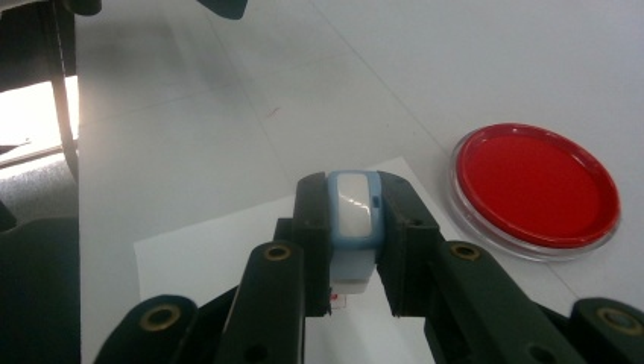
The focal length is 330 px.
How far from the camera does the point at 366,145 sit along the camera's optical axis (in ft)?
0.652

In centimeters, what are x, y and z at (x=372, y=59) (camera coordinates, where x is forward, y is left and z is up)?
(25.0, -3.9, 9.2)

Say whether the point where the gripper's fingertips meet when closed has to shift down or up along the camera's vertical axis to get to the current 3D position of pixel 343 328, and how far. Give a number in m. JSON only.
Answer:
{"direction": "down", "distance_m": 0.055}

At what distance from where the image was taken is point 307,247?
0.229 feet

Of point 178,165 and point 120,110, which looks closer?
point 178,165

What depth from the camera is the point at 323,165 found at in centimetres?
18.9

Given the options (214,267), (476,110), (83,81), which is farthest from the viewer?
(83,81)

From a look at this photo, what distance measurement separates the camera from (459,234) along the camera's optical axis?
163mm

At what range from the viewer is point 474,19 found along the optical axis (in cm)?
28.4

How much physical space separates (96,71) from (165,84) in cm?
5.9

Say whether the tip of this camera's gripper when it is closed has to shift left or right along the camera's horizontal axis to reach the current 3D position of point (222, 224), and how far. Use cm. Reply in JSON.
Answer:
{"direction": "left", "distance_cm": 5.9}

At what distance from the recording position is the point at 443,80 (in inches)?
9.27

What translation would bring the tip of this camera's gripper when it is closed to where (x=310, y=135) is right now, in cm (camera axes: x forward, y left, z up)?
(9.1, 1.5, 3.5)

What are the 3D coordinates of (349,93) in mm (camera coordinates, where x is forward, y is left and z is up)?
(227, -20, 61)

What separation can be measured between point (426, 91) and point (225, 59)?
15.0 cm

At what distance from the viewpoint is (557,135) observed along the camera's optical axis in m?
0.179

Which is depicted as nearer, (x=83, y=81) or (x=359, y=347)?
(x=359, y=347)

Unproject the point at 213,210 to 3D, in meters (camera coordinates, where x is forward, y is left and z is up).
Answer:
(0.173, 0.056, -0.015)

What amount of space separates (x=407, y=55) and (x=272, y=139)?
0.130 meters

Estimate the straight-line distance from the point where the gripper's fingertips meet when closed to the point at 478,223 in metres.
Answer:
0.083

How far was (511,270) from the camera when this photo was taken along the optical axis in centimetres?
15.2

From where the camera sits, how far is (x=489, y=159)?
175mm

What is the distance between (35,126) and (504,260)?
1597 mm

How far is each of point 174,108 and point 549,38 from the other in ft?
0.966

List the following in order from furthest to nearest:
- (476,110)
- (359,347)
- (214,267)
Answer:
(476,110), (214,267), (359,347)

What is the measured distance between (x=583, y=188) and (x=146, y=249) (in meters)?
0.218

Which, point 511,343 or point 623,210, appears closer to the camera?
point 511,343
